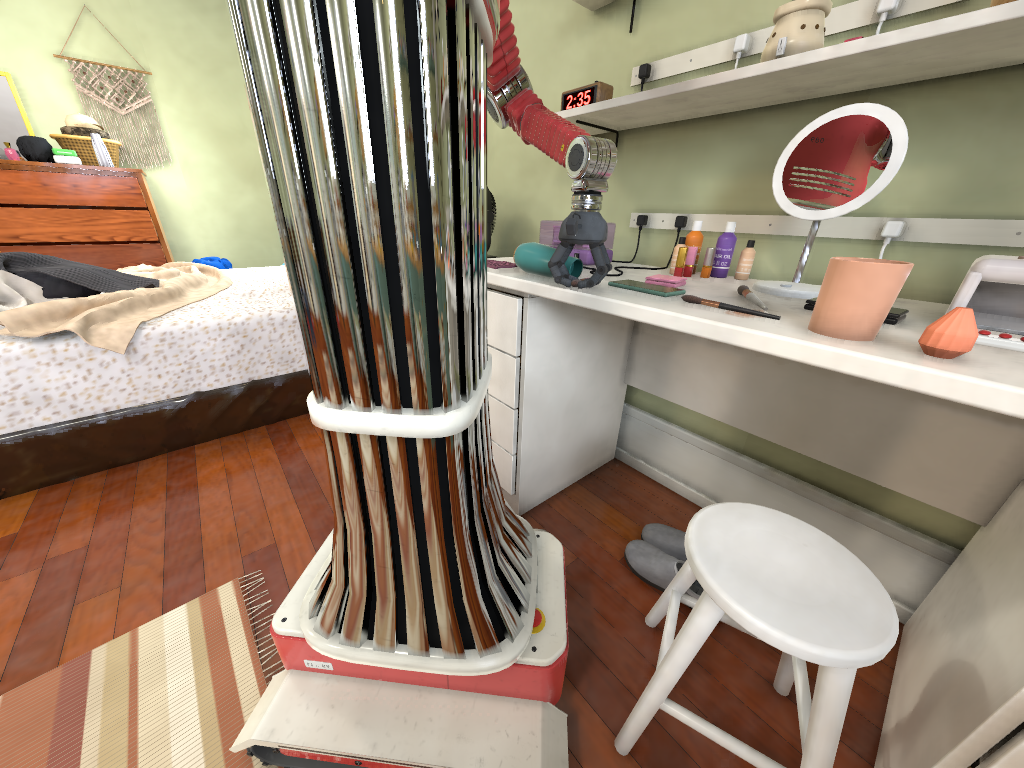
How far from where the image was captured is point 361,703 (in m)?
0.621

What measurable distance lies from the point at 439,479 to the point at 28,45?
4201 mm

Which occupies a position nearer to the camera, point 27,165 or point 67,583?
point 67,583

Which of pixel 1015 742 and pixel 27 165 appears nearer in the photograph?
pixel 1015 742

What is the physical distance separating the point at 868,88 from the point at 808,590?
3.204 feet

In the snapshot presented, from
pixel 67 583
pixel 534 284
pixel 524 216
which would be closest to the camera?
pixel 534 284

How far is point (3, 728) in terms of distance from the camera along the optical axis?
67.4cm

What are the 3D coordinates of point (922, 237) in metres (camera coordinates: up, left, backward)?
(0.298, -0.835, -0.738)

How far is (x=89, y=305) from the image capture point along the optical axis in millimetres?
1336

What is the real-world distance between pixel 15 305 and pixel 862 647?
254.1 cm

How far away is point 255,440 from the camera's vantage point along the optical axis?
5.037ft

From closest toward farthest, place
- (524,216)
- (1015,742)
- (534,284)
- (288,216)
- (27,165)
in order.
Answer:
(288,216) → (1015,742) → (534,284) → (524,216) → (27,165)

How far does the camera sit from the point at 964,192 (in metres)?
0.690

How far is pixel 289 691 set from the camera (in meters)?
0.634

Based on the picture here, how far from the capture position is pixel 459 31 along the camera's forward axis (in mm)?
314

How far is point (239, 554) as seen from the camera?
40.57 inches

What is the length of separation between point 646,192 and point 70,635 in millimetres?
1885

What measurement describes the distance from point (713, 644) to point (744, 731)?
15.9 centimetres

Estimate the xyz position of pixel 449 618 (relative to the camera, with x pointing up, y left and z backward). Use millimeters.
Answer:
(-359, 96, -555)

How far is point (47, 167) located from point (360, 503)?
11.500 ft

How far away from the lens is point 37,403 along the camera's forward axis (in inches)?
46.66

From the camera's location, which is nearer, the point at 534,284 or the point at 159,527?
the point at 534,284

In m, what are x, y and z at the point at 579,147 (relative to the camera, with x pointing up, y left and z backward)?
(0.422, -0.120, -0.648)
